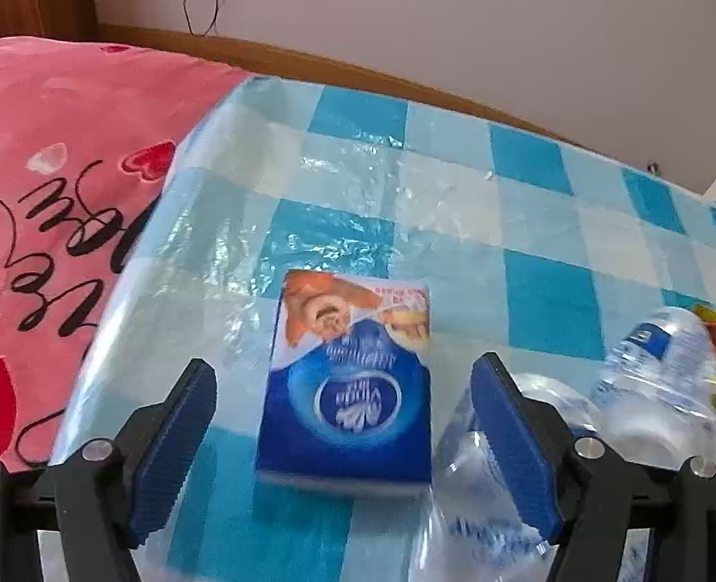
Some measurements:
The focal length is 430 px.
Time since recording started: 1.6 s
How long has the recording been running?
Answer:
1.6 seconds
Does the surface at (x=295, y=88) lie farther from the camera than the surface at (x=244, y=457)?
Answer:
yes
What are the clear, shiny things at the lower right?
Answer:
They look like clear plastic bottles.
How far away from the viewer does the blue checked plastic sheet at (x=558, y=215) sit?
Answer:
23.0 centimeters
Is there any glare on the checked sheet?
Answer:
Yes, its glossy surface shows bright reflections in several places.
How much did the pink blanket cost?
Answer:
The photo can't tell that.
